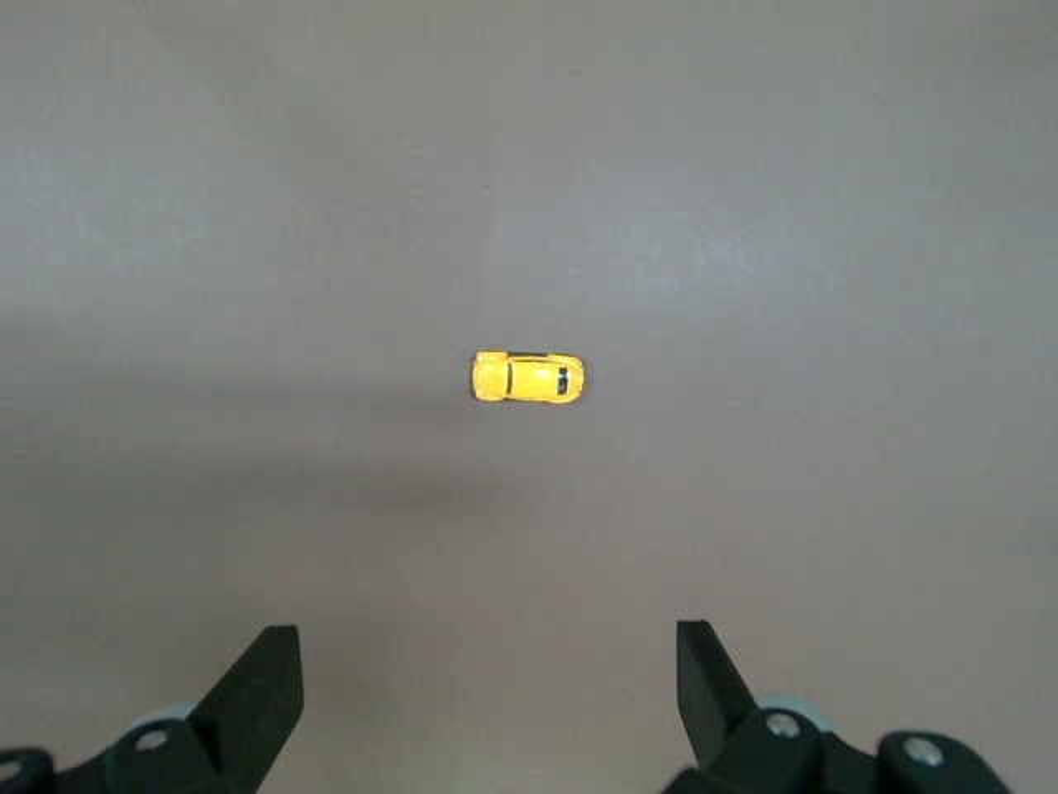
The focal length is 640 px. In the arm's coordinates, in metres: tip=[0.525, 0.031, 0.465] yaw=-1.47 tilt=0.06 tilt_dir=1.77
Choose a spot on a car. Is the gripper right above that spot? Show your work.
Car: at (526, 377)
Going straight down, the gripper lands at: (544, 402)
Error right in the image ≈ -0.015 m
Error up in the image ≈ 0.028 m
Image right, in the arm's axes = (cos(yaw), sin(yaw)) = (cos(-1.47), sin(-1.47)) = (0.101, -0.995)
Image up, in the arm's axes = (-sin(yaw), cos(yaw)) = (0.995, 0.101)
Move = error right × image right + error up × image up = -0.015 × (0.101, -0.995) + 0.028 × (0.995, 0.101) = (0.026, 0.018) m
Goal = tip + move = (0.525, 0.031) + (0.026, 0.018) = (0.551, 0.049) m
Length of the move = √(0.026² + 0.018²) = 0.032 m
Lined up (within 0.02 m)? 0.032 ≥ 0.02, so no
